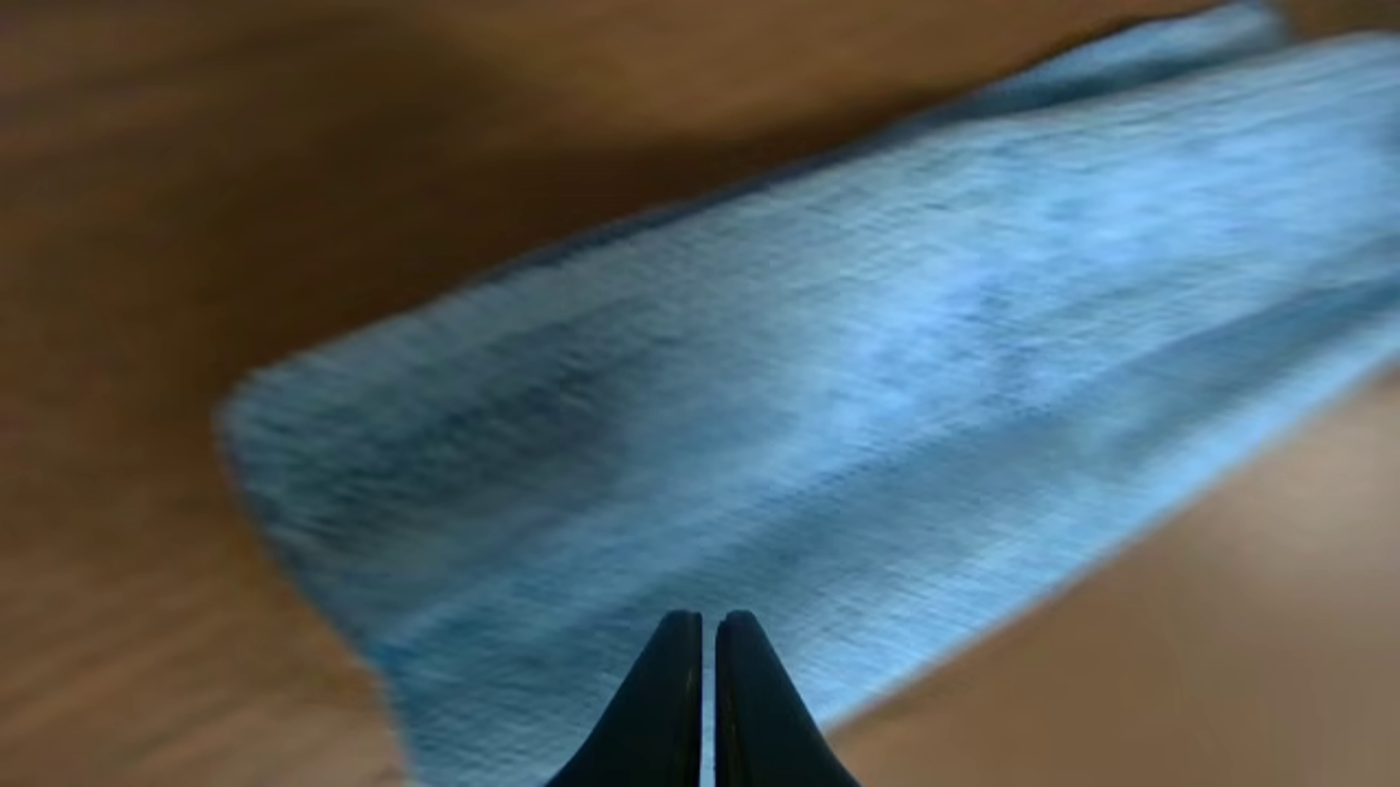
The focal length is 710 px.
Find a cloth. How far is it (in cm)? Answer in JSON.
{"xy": [827, 403], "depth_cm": 14.4}
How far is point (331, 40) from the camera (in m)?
0.142
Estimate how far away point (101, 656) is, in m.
0.123
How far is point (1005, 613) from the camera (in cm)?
15.6
